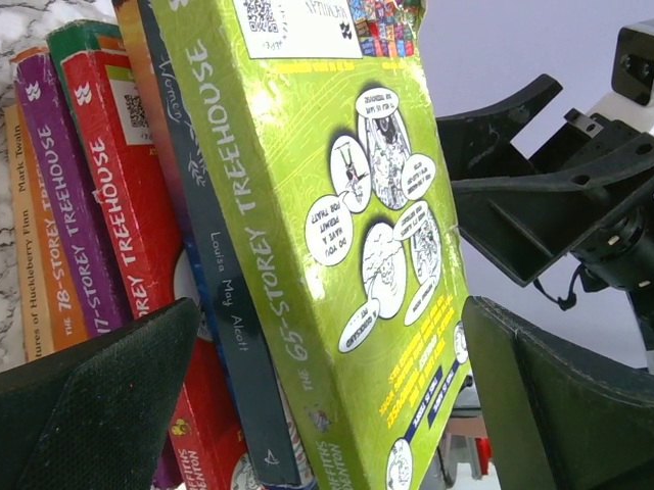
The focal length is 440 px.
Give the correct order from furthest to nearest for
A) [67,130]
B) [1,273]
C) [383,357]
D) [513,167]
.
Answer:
[513,167], [1,273], [67,130], [383,357]

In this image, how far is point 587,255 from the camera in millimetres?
299

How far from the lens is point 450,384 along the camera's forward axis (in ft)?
0.674

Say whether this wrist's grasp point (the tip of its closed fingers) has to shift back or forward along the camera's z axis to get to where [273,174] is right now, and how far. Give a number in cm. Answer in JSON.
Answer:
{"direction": "back", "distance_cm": 2.7}

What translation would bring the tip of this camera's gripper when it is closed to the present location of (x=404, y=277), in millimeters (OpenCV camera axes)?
(30, -7, 27)

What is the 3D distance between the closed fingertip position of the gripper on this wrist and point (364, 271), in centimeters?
1.7

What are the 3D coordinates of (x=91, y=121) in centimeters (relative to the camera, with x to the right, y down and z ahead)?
(-8.3, -4.4, 16.1)

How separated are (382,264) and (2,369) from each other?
0.184 m

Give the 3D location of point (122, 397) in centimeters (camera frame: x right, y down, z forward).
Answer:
(-4.5, 3.4, 10.0)

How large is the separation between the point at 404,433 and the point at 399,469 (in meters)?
0.013

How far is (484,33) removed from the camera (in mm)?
643

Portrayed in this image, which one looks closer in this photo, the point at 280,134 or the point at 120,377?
the point at 120,377

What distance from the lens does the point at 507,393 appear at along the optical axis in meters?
0.107

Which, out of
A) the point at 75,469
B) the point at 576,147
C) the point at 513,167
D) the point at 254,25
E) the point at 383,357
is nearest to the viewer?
the point at 75,469

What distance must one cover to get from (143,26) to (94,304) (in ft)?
0.387

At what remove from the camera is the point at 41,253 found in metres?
0.214

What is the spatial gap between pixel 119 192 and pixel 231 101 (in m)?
0.070

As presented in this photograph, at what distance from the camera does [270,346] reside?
0.141m

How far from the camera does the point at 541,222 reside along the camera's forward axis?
23.6 cm

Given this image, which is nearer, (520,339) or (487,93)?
(520,339)

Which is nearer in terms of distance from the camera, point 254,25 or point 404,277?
point 254,25

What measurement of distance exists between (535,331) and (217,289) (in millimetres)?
102

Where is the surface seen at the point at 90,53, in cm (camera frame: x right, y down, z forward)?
(-8.1, -6.6, 15.6)

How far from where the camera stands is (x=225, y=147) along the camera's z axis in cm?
12.4

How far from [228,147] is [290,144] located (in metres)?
0.018

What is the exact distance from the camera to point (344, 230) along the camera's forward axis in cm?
14.6

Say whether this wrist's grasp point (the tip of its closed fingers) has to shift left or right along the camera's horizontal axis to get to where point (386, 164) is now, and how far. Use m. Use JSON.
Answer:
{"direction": "right", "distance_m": 0.023}
